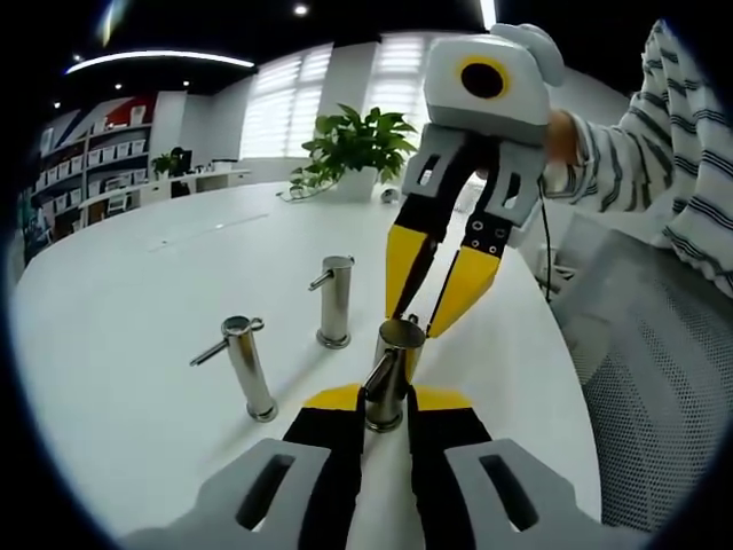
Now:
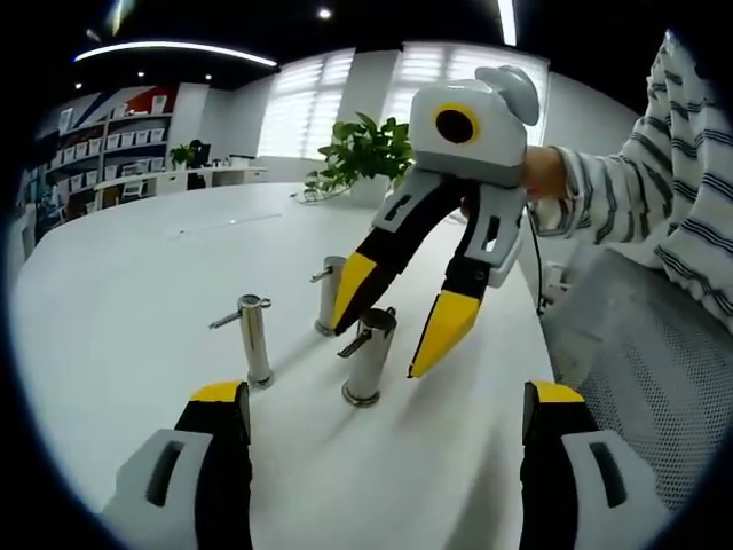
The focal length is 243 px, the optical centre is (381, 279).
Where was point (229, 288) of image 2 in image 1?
[218, 301]
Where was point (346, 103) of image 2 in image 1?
[326, 98]
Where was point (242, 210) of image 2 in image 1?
[227, 214]
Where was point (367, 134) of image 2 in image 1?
[351, 126]
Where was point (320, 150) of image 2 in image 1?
[303, 146]
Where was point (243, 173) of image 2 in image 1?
[226, 177]
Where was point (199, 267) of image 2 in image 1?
[185, 280]
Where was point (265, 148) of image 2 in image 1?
[247, 150]
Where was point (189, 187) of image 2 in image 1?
[173, 195]
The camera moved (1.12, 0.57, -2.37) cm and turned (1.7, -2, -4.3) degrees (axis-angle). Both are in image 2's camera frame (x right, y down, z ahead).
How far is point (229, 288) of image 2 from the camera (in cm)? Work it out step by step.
In image 1: (218, 301)
Lens distortion: too large to triangulate
Estimated depth ≈ 22.1 cm
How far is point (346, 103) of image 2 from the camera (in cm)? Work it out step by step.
In image 1: (326, 98)
Lens distortion: too large to triangulate
Estimated depth ≈ 242.5 cm
